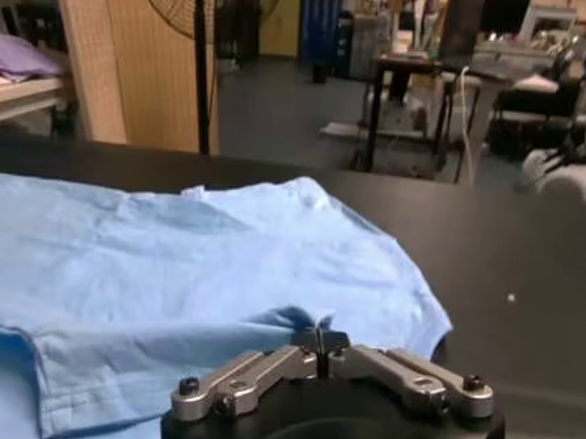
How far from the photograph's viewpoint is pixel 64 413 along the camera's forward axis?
224mm

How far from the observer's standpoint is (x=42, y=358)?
0.783ft

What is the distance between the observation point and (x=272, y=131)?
3.627 m

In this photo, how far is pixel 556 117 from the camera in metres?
3.474

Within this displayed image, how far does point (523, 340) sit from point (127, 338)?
27.1 cm

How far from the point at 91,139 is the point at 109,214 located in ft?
2.625

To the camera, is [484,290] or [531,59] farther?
[531,59]

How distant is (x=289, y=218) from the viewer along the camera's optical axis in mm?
446

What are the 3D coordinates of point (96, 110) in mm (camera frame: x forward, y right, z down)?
(1162, -524, -289)

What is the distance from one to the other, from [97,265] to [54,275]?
32mm

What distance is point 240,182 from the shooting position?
1.744ft

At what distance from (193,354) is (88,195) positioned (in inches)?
10.63

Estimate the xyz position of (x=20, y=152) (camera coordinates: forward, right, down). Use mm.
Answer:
(583, -367, -90)

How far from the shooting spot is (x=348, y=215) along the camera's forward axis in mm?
455

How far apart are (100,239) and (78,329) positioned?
0.477ft

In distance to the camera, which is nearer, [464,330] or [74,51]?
[464,330]

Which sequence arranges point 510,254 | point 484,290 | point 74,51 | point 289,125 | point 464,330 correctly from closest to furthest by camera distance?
point 464,330, point 484,290, point 510,254, point 74,51, point 289,125

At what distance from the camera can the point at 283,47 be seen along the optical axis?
684.5cm

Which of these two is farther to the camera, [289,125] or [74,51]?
[289,125]

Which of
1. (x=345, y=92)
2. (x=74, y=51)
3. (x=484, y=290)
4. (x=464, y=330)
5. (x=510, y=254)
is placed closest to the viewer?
(x=464, y=330)

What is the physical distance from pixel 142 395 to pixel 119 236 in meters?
0.188

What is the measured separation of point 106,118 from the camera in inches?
50.21

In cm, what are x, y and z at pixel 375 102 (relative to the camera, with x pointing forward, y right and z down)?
(221.8, 42.1, -59.2)
